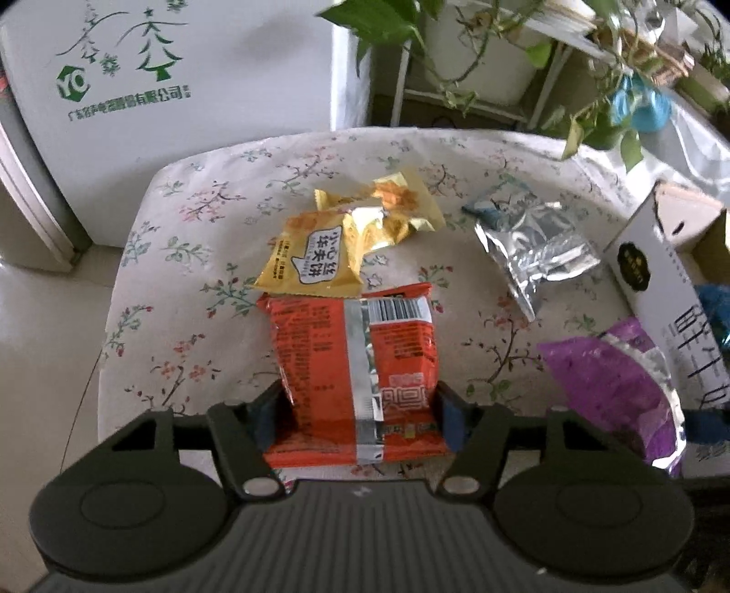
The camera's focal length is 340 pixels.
> How far away does the surface at (174, 182) sit from the point where this was shot?
263mm
> Need depth of the surface at (195, 123) from the camera.
299mm
> How far away does the surface at (430, 55) sit from the point where this was shot?
447mm
> Which is farther out, the surface at (476, 397) or the surface at (243, 288)?
The surface at (243, 288)
> What is the direct line distance between the surface at (402, 22) and the surface at (430, 55)?
366mm
> which one is more distant the surface at (555, 550) or the surface at (402, 22)
The surface at (402, 22)
